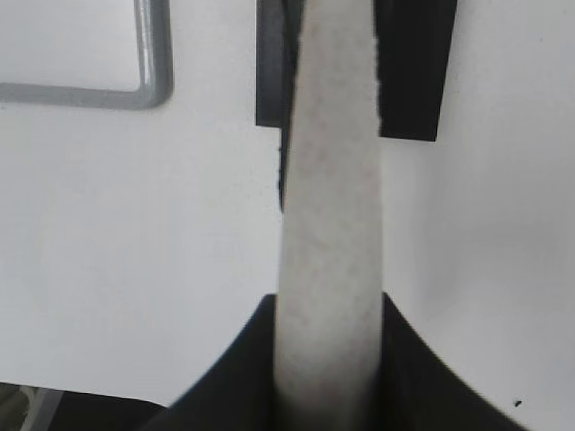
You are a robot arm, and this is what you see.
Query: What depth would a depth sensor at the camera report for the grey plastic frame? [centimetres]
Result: 20.5
